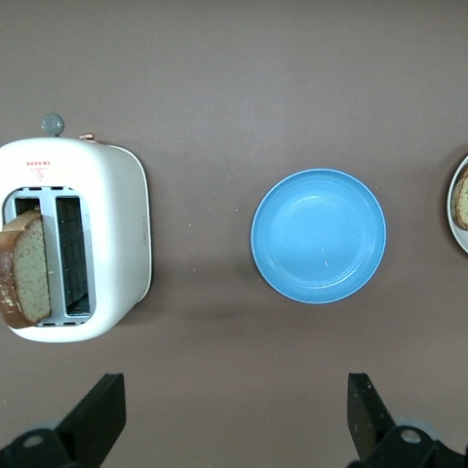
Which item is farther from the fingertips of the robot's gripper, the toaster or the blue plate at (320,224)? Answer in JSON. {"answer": "blue plate"}
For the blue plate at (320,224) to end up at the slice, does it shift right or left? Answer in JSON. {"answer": "left"}
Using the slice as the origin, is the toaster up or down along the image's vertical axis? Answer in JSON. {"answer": "up"}
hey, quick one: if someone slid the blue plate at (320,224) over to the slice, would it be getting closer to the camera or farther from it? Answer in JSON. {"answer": "closer"}
